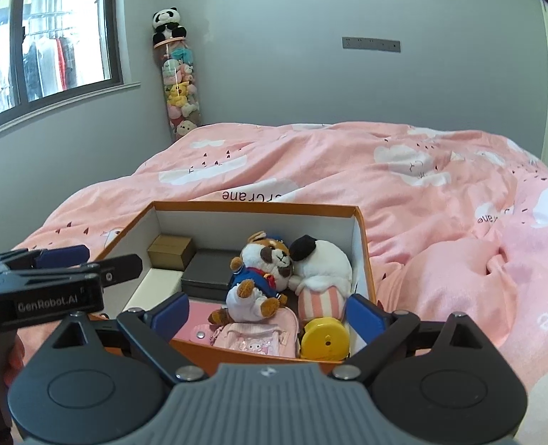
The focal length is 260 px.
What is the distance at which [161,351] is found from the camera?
6.2 cm

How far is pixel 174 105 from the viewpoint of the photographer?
1544mm

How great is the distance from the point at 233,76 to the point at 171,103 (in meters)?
0.462

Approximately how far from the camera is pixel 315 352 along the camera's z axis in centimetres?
24.9

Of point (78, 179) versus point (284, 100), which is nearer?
point (78, 179)

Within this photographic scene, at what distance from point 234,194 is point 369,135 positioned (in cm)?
36.2

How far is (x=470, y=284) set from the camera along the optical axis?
0.194 meters

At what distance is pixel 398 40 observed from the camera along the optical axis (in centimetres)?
127.3

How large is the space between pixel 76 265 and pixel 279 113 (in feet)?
5.669

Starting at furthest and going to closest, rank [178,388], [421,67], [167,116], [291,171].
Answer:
1. [167,116]
2. [421,67]
3. [291,171]
4. [178,388]

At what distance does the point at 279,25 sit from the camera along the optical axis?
1.385 meters

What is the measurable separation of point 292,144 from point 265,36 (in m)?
1.370

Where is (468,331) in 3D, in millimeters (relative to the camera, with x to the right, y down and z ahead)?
(66, 36, 66)

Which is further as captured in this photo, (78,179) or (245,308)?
(78,179)

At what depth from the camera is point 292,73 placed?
5.090ft

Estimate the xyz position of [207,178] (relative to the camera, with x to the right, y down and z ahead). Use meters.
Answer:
(-0.142, -0.094, 0.552)

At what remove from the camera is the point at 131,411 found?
39 millimetres

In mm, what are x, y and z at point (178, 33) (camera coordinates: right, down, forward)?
(-607, -1232, 1320)

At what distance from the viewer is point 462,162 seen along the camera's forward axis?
0.661 meters

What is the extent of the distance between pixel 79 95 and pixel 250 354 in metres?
1.678

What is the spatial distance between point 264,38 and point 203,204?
161.7cm

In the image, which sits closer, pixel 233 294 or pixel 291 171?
pixel 233 294

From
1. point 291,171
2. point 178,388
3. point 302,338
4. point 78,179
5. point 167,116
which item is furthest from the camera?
point 167,116
